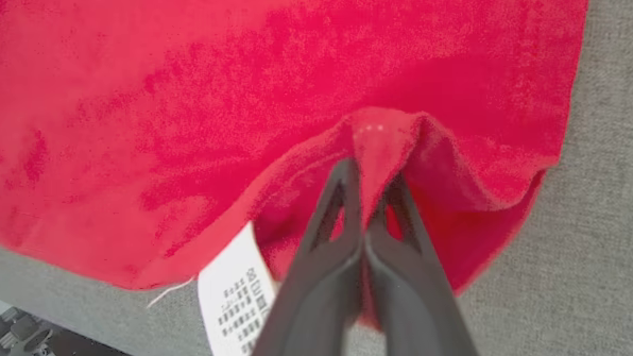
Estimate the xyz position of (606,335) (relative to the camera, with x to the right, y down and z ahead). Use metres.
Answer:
(0.084, 0.046, 0.148)

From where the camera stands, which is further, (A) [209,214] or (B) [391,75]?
(A) [209,214]

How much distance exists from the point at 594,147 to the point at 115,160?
165 mm

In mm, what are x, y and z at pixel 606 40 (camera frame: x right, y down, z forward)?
(79, -37, 131)

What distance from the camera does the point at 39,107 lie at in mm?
214

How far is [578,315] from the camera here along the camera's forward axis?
150 mm

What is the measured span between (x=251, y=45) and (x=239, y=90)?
16 millimetres

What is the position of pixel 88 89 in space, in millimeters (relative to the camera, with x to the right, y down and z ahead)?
(-84, -33, 203)

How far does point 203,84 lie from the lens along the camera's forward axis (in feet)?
0.60

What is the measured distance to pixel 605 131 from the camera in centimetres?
13.6

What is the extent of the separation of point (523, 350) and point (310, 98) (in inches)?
4.00

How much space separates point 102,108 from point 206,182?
51 mm

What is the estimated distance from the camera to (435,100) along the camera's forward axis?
0.495 ft

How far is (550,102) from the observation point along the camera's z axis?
0.459 feet

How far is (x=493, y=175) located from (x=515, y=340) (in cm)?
5.3

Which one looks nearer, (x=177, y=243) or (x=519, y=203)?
(x=519, y=203)

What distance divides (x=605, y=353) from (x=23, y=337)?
546mm

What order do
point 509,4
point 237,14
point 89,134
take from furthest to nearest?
point 89,134
point 237,14
point 509,4

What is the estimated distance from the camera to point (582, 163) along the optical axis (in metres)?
0.14

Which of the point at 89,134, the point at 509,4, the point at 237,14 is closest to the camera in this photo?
the point at 509,4

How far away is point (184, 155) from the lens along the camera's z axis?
191 mm

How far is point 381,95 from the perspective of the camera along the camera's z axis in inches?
6.16
